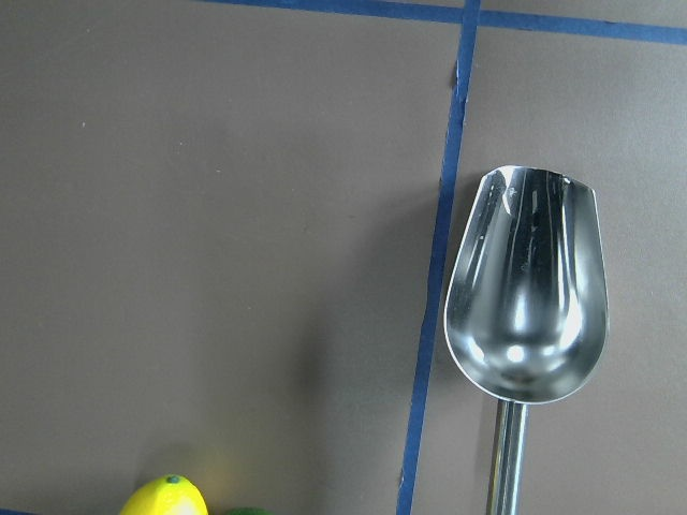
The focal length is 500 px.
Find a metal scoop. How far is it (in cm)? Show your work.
Location: (526, 315)
Edges: (448, 340), (603, 340)
Size in pixels = 603 - 448 = 155 px
True size ≈ 9.3 cm
Distance = focal length × true size / size in pixels = 500 × 9.3 / 155 = 30.0 cm
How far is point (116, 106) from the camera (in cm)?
34.5
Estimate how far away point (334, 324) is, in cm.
34.9
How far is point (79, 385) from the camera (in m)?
0.368
